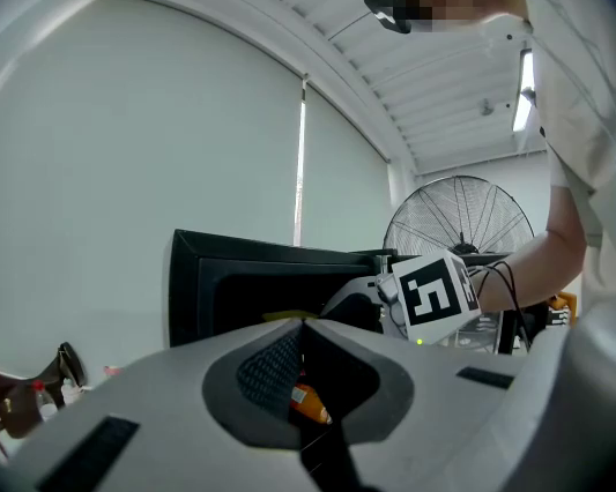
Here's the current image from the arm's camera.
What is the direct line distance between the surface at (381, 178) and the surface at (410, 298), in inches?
94.7
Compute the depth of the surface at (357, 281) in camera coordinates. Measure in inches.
9.6
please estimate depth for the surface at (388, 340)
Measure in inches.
2.9
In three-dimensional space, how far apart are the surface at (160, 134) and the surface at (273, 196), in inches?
24.9
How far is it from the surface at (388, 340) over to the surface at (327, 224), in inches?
47.0
